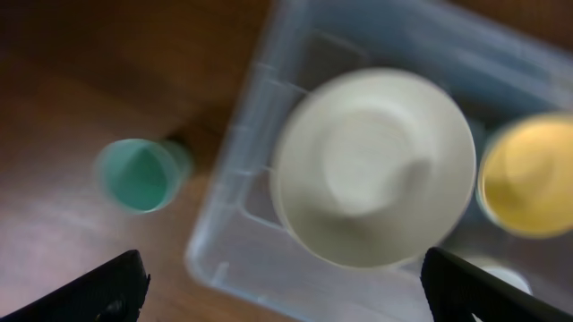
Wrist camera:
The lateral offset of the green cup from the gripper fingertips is 17.3 cm to the left.
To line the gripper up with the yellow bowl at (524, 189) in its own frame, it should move 27.2 cm to the right and 10.2 cm down.
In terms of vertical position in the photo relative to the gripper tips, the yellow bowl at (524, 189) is further up.
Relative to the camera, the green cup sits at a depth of 31.1 cm.
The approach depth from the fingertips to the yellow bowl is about 21.3 cm.
